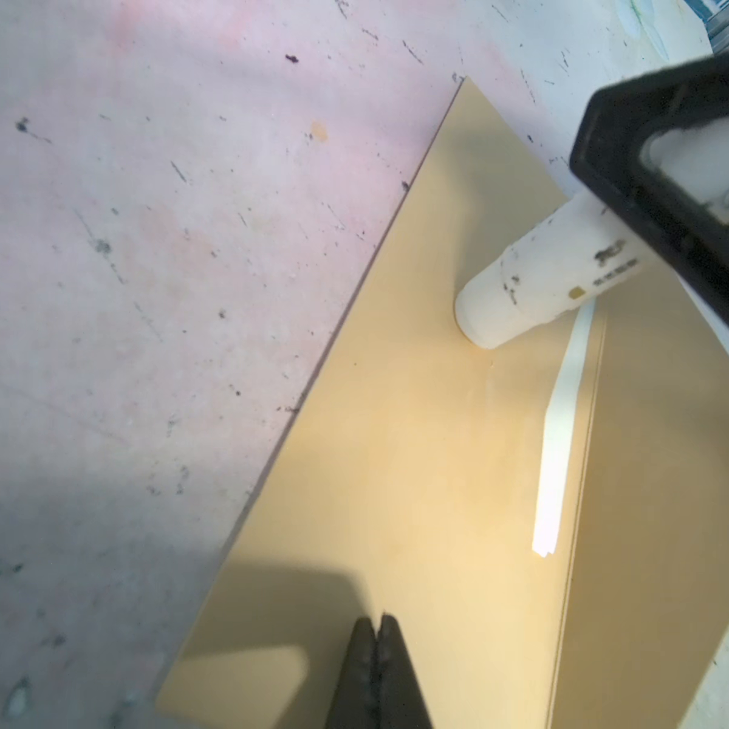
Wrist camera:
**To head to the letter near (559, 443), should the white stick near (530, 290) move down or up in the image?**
down

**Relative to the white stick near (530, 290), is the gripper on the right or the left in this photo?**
left

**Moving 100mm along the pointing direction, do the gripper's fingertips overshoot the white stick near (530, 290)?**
yes

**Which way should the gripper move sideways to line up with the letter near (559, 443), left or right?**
right

